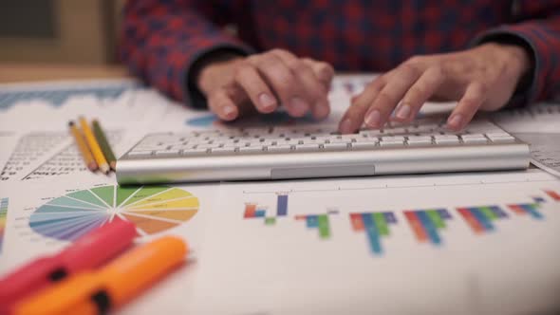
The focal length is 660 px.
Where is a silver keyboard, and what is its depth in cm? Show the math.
Position in the image: (319, 153)
Edge pixels: (117, 164), (527, 147)
Size in pixels = sqrt((527 - 117)^2 + (164 - 147)^2) = 410 px
Actual size: about 27.3 cm
Depth = focal length * actual size / size in pixels = 660 * 27.3 / 410 = 43.9 cm
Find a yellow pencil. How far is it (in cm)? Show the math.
Position in the image: (94, 146)
Edge pixels: (81, 117), (107, 173)
Size in pixels = sqrt((107 - 81)^2 + (173 - 117)^2) = 62 px
Actual size: about 4.6 cm
Depth = focal length * actual size / size in pixels = 660 * 4.6 / 62 = 49.0 cm
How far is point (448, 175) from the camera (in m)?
0.43
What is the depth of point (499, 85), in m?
0.54
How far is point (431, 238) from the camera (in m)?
0.36
